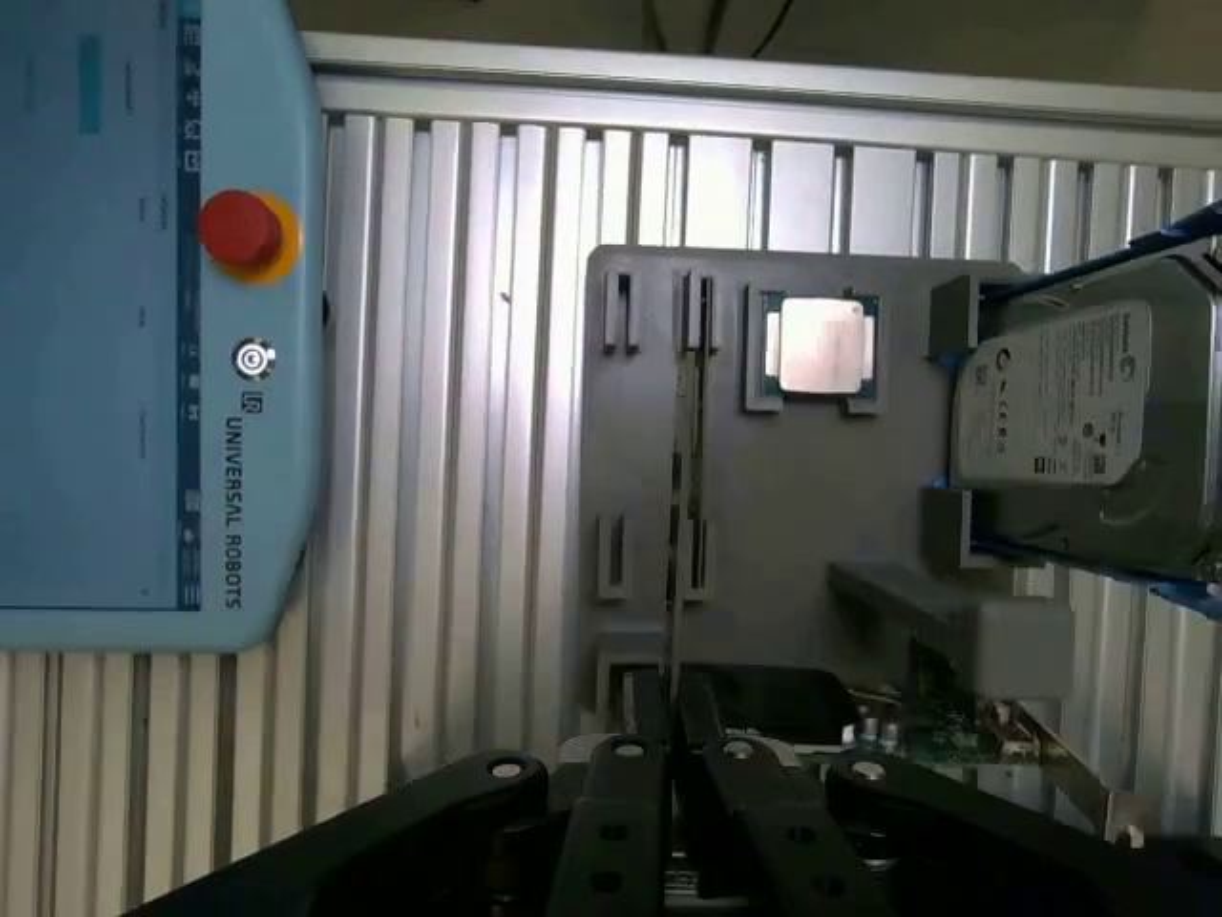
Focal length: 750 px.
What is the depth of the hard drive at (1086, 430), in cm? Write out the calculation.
Actual size ≈ 9.9 cm
Edges: (1086, 277), (1086, 562)
Size in the image = 562 − 277 = 285 px
Distance = focal length × actual size ÷ size in the image = 750 × 9.9 ÷ 285 = 26.1 cm
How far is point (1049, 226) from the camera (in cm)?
36.3
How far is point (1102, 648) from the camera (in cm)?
36.8
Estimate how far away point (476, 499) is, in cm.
35.4
